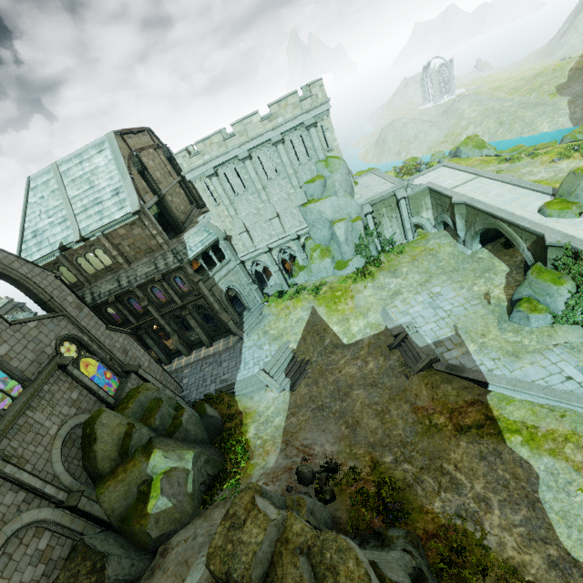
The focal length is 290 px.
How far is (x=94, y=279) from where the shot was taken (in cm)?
2747

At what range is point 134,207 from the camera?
2411 centimetres

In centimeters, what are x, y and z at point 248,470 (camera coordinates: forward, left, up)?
(1767, 262, -1085)

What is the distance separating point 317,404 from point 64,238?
2568 centimetres

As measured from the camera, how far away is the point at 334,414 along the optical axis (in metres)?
20.7

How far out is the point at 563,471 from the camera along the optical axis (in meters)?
13.5

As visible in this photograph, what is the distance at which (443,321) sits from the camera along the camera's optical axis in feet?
70.4

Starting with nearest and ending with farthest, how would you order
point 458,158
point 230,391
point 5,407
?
point 5,407 < point 230,391 < point 458,158

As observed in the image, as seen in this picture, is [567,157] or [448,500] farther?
[567,157]

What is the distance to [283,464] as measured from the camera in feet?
58.0

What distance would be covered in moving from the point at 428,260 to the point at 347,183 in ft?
34.4

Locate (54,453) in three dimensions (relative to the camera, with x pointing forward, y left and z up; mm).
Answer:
(14930, 12154, -8281)

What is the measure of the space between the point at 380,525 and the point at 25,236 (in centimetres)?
3464

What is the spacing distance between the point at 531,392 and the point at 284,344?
1730 centimetres

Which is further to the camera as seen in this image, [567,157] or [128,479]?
[567,157]

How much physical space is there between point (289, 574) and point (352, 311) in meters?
19.1

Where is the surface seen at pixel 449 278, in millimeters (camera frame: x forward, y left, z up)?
(24672, -13377, 1118)

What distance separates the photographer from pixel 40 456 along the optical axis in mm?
14430

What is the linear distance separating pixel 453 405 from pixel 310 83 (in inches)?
1013

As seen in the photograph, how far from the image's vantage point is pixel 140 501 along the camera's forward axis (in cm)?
1474

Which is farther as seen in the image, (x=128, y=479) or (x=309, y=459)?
(x=309, y=459)

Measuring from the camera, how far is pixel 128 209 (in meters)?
24.5

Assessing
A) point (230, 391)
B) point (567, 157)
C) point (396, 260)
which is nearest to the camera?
point (230, 391)
